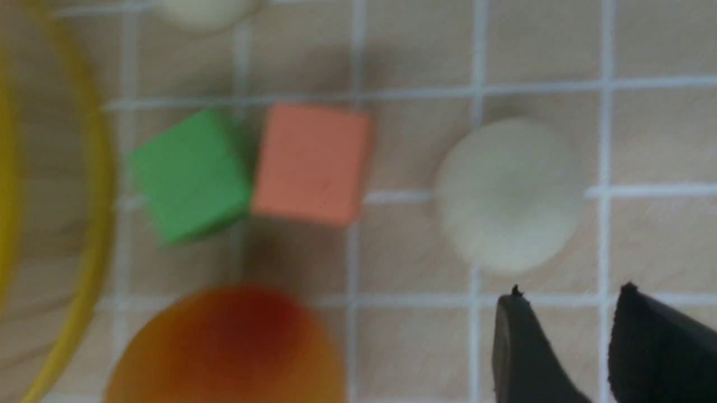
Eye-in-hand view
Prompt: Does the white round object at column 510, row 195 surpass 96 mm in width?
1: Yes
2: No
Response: 2

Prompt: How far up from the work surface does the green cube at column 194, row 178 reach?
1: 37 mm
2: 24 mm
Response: 1

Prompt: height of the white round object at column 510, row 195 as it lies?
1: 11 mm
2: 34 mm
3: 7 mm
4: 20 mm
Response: 2

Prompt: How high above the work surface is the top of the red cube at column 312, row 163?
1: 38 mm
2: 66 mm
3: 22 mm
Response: 1

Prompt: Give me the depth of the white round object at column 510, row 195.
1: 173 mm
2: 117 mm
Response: 1

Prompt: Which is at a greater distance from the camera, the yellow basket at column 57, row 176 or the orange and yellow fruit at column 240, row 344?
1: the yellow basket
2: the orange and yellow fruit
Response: 1

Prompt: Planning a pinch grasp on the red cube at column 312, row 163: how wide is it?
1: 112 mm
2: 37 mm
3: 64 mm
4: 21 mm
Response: 2

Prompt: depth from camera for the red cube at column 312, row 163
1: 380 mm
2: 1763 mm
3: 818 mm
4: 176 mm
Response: 4

